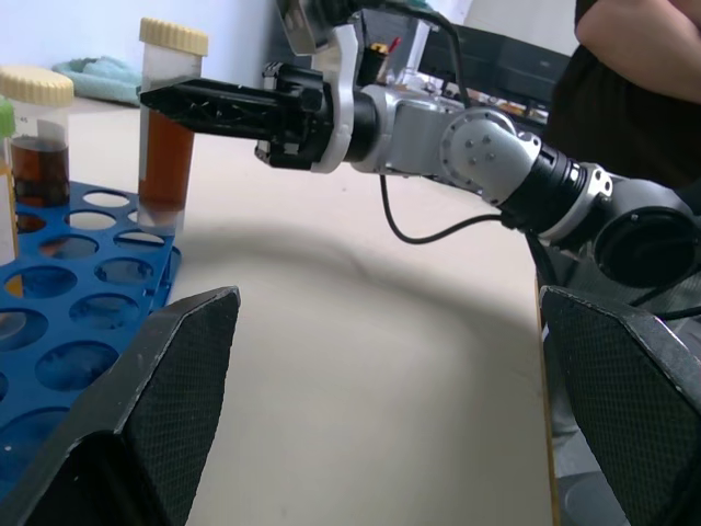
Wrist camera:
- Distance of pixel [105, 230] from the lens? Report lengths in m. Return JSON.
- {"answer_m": 0.256}
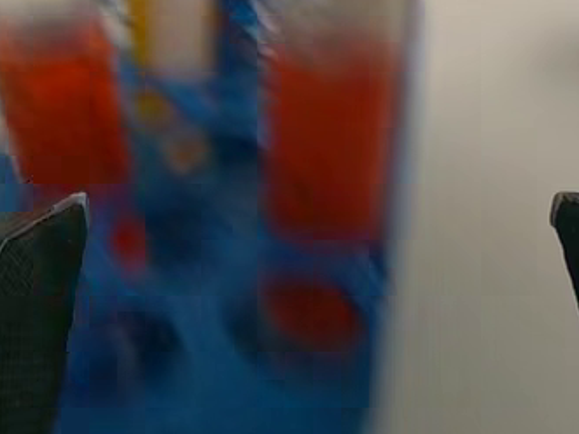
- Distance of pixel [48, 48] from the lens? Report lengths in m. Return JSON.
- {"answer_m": 0.138}
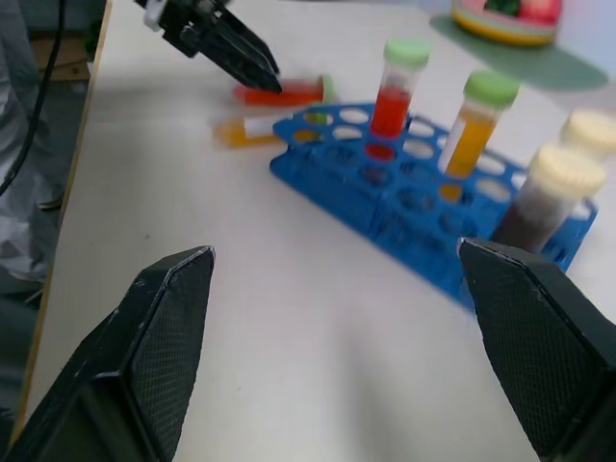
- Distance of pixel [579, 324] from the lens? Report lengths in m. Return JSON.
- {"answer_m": 0.061}
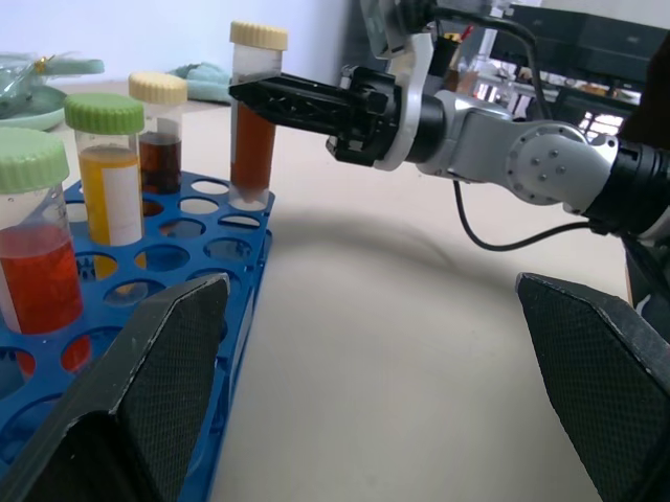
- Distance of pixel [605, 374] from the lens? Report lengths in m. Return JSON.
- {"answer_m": 0.069}
